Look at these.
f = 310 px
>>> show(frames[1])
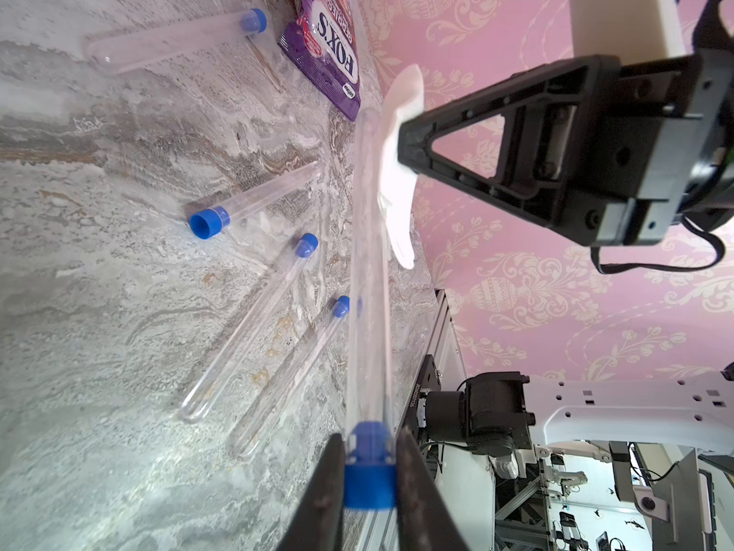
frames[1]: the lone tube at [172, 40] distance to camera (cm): 19.5
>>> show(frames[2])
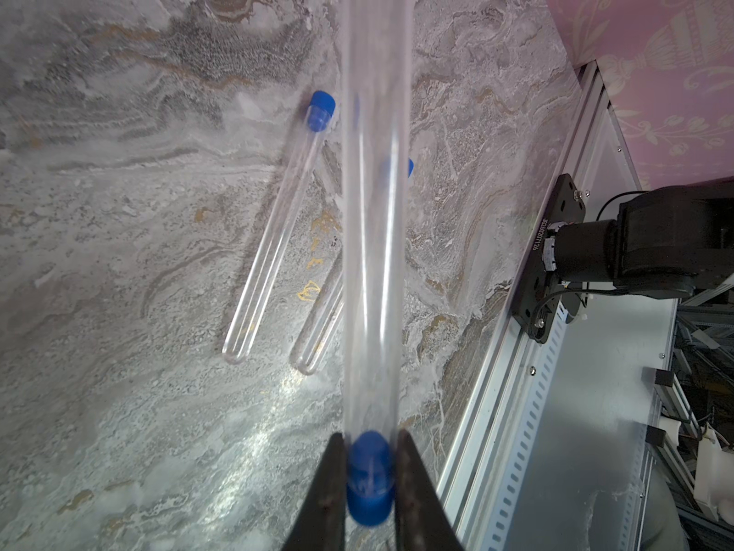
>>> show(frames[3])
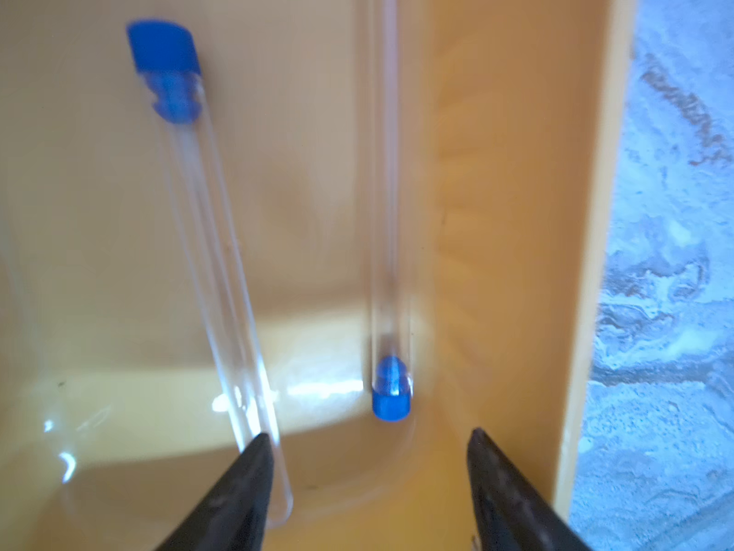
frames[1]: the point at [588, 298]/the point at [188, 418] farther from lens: point at [588, 298]
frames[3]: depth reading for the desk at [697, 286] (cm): 16.3
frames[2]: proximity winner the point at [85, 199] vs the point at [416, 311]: point at [85, 199]
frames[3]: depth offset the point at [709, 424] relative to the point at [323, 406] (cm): 6.6
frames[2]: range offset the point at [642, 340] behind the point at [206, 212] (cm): 40.5
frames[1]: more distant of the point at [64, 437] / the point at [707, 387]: point at [707, 387]
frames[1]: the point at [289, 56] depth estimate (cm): 30.6
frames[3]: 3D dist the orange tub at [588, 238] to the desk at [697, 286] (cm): 16.9
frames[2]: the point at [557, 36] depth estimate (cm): 39.4
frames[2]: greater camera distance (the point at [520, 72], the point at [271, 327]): point at [520, 72]
